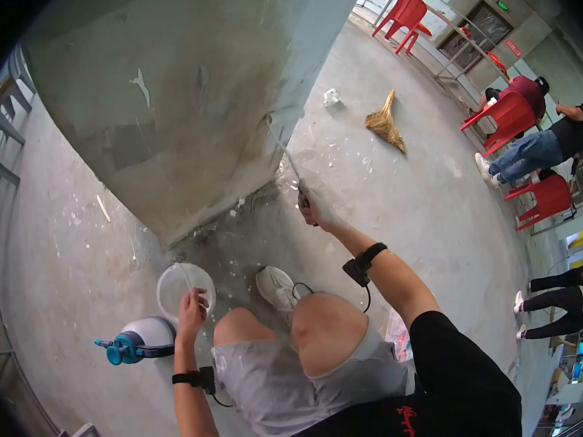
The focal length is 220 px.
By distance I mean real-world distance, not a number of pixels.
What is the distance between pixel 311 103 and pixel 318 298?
111.8 centimetres

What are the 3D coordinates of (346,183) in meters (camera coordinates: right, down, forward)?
(0.253, -0.162, 1.006)

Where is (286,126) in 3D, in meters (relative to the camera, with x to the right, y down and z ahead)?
(-0.016, -0.253, 0.579)

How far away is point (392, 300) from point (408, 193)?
35.77 inches

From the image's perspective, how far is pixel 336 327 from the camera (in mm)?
239

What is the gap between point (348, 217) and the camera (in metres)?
0.938

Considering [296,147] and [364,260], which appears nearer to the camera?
[364,260]

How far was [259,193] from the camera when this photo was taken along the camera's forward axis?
0.863 m

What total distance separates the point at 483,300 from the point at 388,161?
1.178 meters

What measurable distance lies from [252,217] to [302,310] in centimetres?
56.9

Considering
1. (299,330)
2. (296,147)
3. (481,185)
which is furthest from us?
(481,185)

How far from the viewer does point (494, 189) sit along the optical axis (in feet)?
5.003

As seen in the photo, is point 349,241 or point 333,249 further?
point 333,249

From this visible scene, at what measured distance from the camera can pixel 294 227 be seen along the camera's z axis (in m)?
0.858

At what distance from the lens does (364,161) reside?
1082 mm

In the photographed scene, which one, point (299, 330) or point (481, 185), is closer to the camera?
point (299, 330)

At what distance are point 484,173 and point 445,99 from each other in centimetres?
111.4

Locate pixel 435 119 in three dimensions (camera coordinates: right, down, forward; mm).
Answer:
(1309, -938, 1604)

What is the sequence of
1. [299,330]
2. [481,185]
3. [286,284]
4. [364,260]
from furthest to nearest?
[481,185] > [286,284] > [364,260] > [299,330]

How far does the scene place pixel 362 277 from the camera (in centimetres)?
46.9

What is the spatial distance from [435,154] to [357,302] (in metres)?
1.299

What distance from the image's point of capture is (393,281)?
1.223ft

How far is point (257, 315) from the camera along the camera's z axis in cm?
67.8
